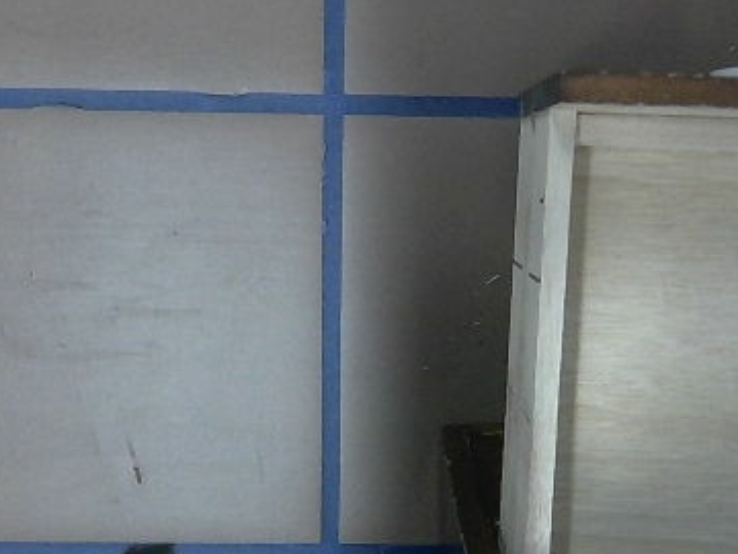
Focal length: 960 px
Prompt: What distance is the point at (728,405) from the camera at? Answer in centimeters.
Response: 36.5 cm

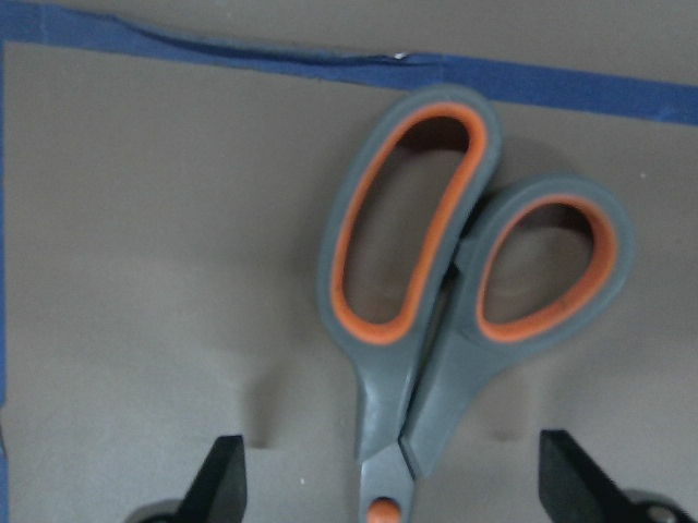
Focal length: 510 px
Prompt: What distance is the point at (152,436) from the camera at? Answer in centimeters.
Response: 15.1 cm

